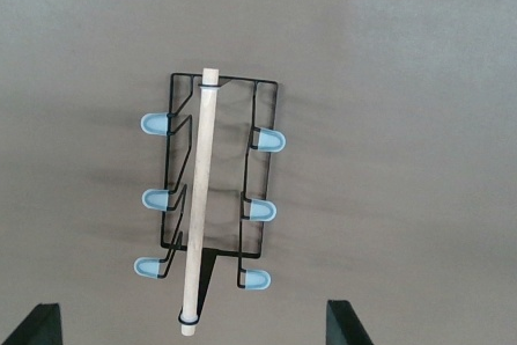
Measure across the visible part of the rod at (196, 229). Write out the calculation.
Actual size ≈ 25.0 cm
Edge pixels: (187, 335), (211, 69)
Size in pixels = √((211 - 187)² + (335 - 69)²) = 267 px
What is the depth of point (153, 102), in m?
0.562
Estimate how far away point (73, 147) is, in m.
0.582
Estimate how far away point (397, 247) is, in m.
0.568
